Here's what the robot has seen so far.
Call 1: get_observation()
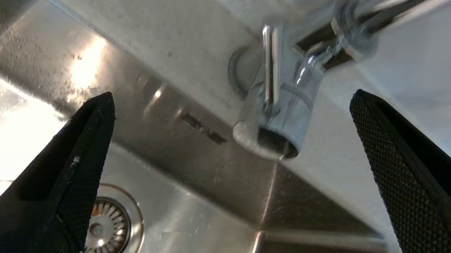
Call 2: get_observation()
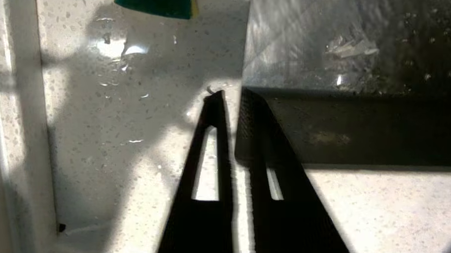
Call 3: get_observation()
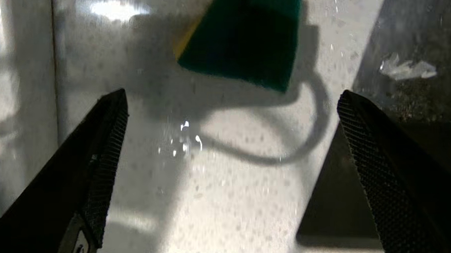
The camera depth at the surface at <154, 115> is 16.9 cm.
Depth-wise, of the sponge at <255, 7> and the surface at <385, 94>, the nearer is the sponge at <255, 7>.
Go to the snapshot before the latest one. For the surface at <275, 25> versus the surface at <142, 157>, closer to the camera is the surface at <142, 157>.
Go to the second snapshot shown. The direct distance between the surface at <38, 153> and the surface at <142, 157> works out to 8.0 cm.
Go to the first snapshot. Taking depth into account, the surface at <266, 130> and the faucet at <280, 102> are 2.0 cm apart.
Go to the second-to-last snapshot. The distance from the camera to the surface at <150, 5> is 20.9 cm.
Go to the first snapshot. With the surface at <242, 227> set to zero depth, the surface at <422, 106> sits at -16.5 cm.
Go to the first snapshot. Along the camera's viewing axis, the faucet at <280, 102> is 20.3 cm out.
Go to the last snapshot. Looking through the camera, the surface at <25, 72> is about 12.0 cm away.
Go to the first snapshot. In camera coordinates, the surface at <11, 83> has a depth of 36.5 cm.
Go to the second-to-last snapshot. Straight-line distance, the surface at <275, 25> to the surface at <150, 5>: 27.9 cm.
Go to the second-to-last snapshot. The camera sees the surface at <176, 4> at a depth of 21.4 cm.
